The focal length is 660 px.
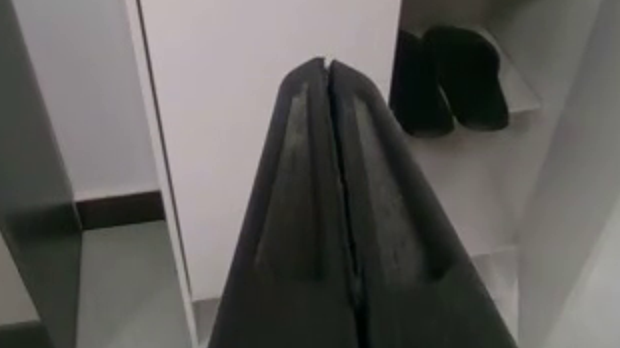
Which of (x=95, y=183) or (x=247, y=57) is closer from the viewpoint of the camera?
(x=247, y=57)

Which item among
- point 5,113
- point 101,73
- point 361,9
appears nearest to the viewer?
point 361,9

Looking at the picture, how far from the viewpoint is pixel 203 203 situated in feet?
2.49

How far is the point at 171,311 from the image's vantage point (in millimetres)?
1047

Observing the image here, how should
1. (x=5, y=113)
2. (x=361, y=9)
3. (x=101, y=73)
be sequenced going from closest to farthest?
(x=361, y=9)
(x=5, y=113)
(x=101, y=73)

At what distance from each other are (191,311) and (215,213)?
20.6 centimetres

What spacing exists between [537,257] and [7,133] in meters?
0.72

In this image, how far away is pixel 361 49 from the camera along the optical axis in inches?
25.45

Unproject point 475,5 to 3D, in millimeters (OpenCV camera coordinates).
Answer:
(242, -251, 975)

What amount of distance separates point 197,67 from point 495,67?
1.453 feet

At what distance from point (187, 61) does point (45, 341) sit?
1.706 ft

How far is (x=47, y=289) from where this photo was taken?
2.893 feet

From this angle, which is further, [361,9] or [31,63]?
[31,63]

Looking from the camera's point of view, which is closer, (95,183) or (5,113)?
(5,113)

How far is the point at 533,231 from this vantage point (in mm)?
957

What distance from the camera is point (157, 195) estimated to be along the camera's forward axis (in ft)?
3.65

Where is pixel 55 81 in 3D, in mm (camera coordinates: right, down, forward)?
(-368, -133, 919)

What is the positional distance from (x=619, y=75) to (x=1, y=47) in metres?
0.69

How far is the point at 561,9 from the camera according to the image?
778mm

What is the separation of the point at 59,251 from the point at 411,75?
563 millimetres

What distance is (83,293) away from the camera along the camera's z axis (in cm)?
105.7

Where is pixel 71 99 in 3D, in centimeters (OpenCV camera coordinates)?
(-35.4, -11.1, 94.9)

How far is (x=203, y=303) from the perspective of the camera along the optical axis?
1.00m
